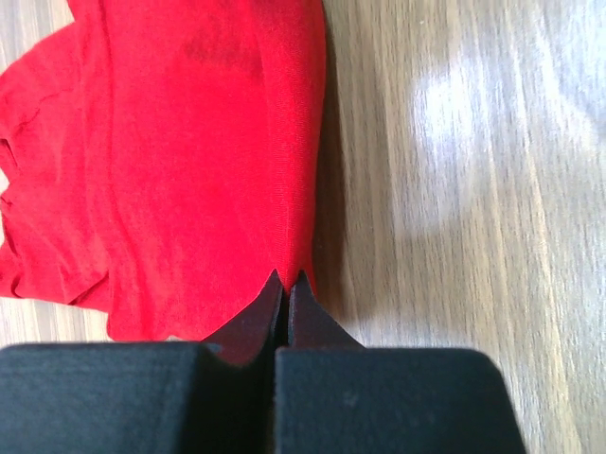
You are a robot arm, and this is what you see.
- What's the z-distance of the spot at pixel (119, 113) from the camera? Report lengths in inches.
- 9.9 inches
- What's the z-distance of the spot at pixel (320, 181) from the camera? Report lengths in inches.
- 7.4 inches
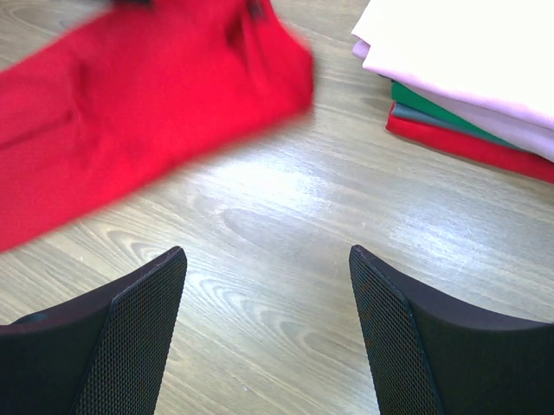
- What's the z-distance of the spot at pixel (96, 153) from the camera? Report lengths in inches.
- 15.1 inches
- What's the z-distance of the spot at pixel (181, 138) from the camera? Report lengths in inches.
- 13.8 inches
